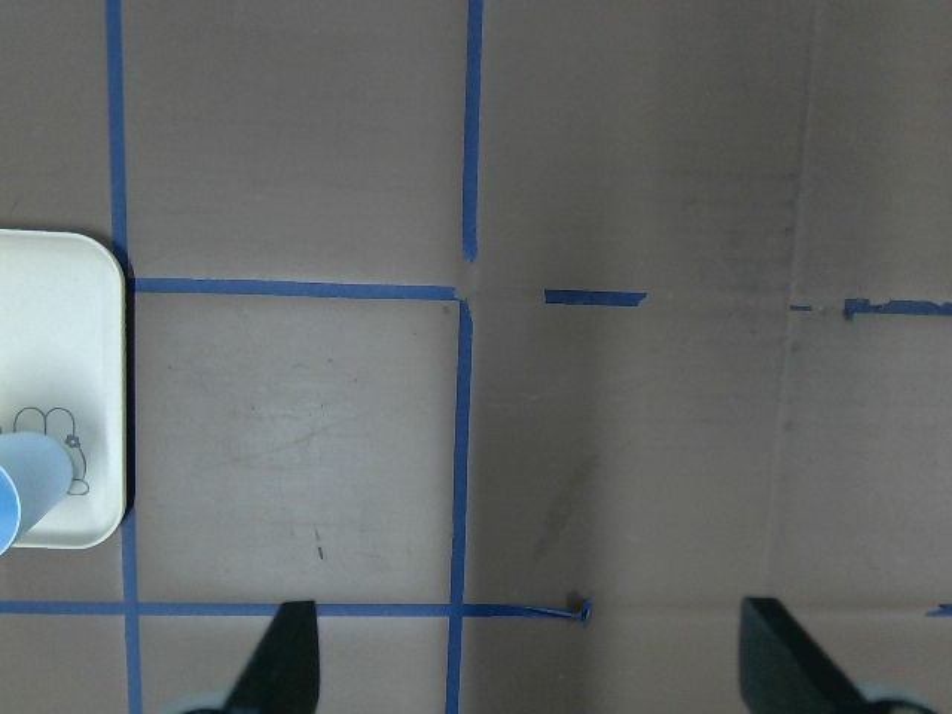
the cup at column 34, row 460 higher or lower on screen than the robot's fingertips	higher
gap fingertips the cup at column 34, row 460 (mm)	412
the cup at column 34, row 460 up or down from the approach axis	down
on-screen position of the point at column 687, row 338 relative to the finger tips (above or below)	above
